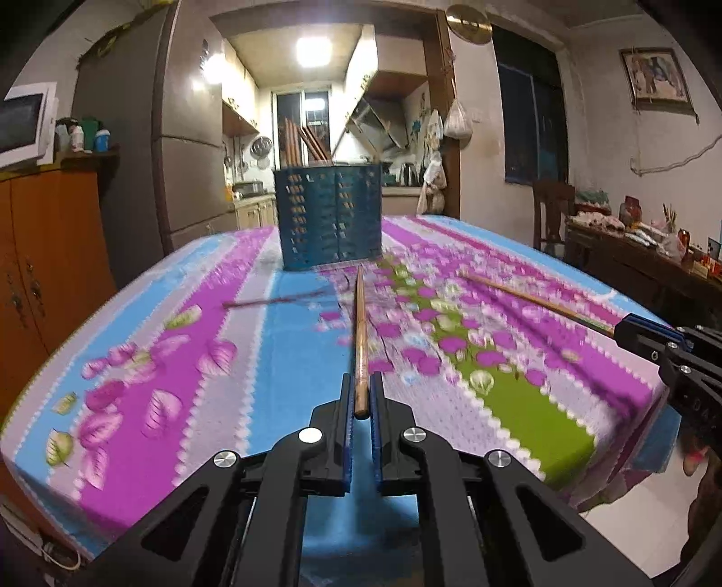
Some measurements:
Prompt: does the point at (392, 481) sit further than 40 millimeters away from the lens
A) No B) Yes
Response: B)

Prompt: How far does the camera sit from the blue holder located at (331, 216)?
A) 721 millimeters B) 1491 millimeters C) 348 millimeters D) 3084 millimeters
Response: C)

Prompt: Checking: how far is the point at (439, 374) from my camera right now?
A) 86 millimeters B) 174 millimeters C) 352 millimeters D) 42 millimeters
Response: B)

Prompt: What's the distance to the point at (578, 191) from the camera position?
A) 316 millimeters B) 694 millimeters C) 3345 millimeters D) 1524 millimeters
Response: D)

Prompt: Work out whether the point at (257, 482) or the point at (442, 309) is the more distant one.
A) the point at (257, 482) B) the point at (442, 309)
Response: B)

